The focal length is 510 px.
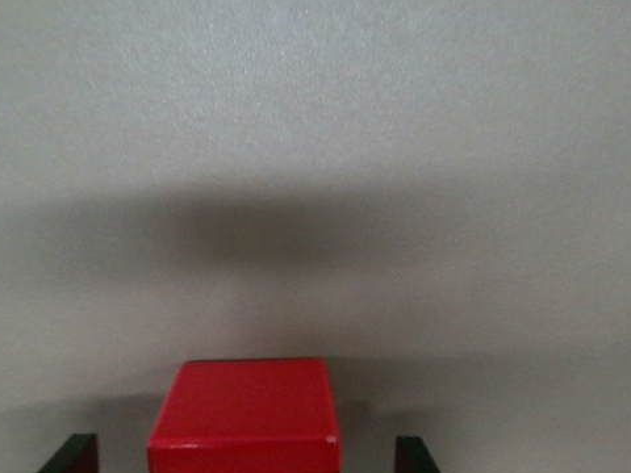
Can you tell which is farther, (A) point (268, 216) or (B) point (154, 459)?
(A) point (268, 216)

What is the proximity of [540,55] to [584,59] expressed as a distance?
0.045 feet

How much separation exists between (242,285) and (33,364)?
7.7 centimetres

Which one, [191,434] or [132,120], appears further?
[132,120]

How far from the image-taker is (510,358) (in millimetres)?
179

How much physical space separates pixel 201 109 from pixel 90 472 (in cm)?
11.2

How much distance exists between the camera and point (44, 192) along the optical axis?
0.509ft

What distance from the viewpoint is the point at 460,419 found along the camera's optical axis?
18.1cm

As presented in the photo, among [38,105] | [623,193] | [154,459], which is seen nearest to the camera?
[154,459]

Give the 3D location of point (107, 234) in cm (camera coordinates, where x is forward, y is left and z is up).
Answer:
(15.9, 6.7, 0.1)

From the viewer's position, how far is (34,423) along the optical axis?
0.553 feet

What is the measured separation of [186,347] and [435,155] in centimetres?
10.3

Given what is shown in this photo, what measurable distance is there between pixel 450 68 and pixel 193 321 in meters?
0.11

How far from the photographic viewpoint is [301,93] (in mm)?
157

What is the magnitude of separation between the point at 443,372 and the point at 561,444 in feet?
0.18

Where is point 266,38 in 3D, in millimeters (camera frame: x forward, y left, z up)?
(153, 15, 59)

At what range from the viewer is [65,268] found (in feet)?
0.53

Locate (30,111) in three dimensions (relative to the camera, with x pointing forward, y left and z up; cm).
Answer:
(15.1, 8.7, 3.8)

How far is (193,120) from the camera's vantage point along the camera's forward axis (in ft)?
0.51

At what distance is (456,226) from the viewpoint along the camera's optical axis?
16.9 cm

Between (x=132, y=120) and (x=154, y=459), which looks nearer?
(x=154, y=459)

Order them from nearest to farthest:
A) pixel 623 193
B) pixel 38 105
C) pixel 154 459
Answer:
pixel 154 459
pixel 38 105
pixel 623 193

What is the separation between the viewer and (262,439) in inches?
4.93
